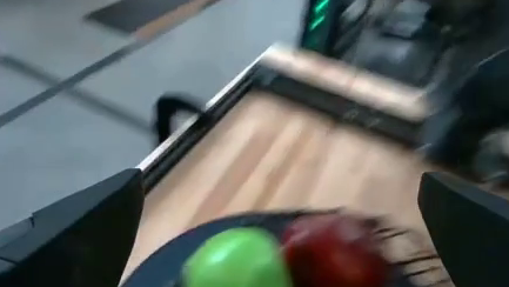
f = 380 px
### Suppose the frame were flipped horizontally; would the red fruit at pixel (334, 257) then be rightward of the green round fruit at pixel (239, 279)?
no

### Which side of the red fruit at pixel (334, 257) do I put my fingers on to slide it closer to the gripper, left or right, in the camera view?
right

